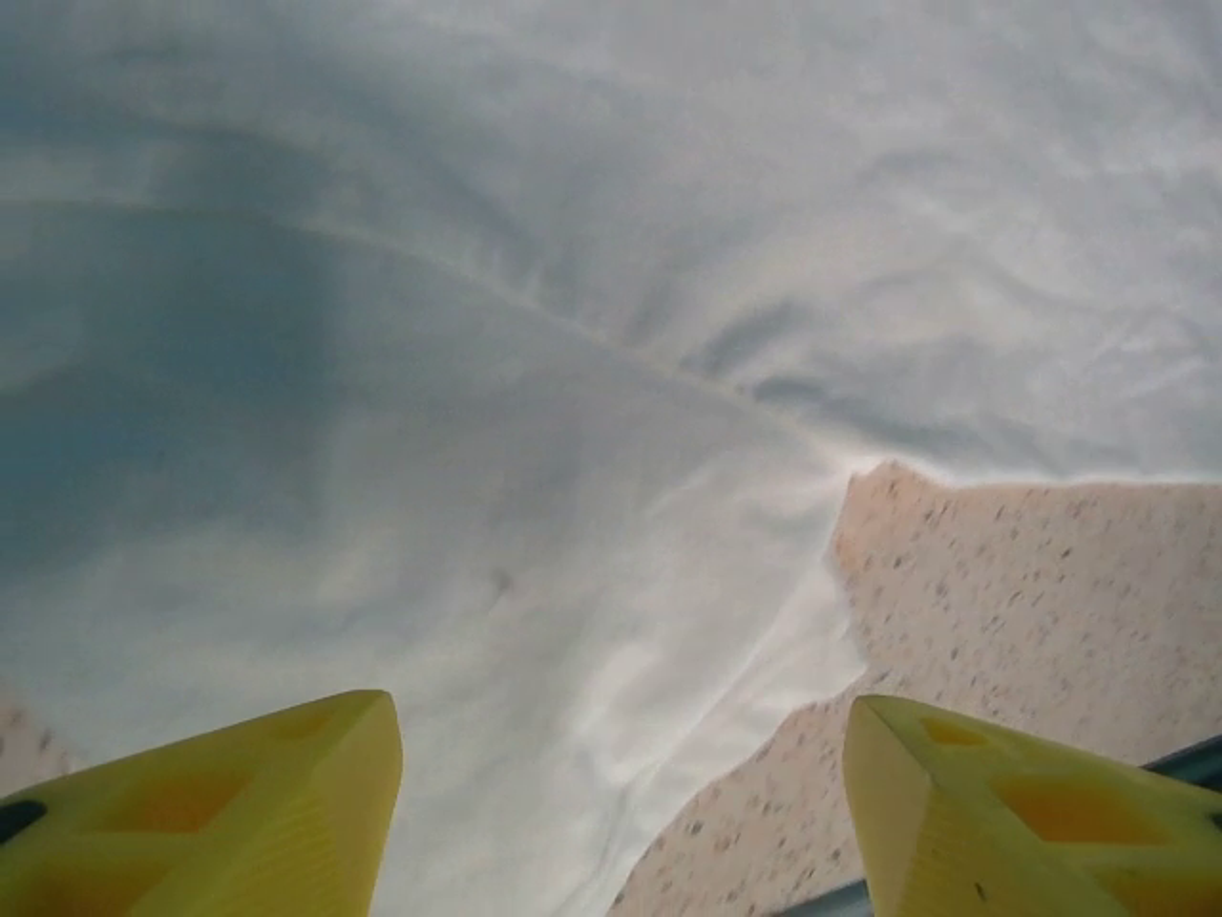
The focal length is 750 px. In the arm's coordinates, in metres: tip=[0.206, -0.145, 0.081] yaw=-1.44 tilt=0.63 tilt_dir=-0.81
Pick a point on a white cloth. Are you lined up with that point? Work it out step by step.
White cloth: at (461, 348)
Going straight down, the gripper lands at: (447, 587)
Gap right in the image ≈ 0.004 m
Gap up in the image ≈ 0.049 m
Image right, in the arm's axes = (cos(yaw), sin(yaw)) = (cos(-1.44), sin(-1.44)) = (0.130, -0.991)
Image up, in the arm's axes = (-sin(yaw), cos(yaw)) = (0.991, 0.130)
Move = gap right × image right + gap up × image up = 0.004 × (0.130, -0.991) + 0.049 × (0.991, 0.130) = (0.049, 0.002) m
New position = tip + move = (0.206, -0.145) + (0.049, 0.002) = (0.255, -0.143) m
Distance to move = √(0.049² + 0.002²) = 0.049 m
Lined up (within 0.02 m)? 0.049 ≥ 0.02, so no
